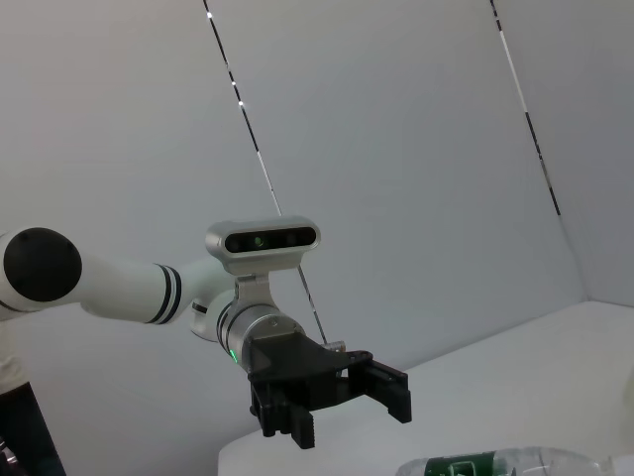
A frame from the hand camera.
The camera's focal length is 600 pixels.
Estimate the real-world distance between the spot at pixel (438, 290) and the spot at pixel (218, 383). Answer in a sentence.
A straight line from the spot at pixel (438, 290) to the spot at pixel (218, 383) would be 35.3cm long.
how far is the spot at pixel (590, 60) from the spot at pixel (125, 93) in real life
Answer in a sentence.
distance from the spot at pixel (125, 93) to the spot at pixel (590, 60) is roughly 60.8cm
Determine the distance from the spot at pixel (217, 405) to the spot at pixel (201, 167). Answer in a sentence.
The vector from the spot at pixel (217, 405) to the spot at pixel (201, 167) has a length of 34.4cm.
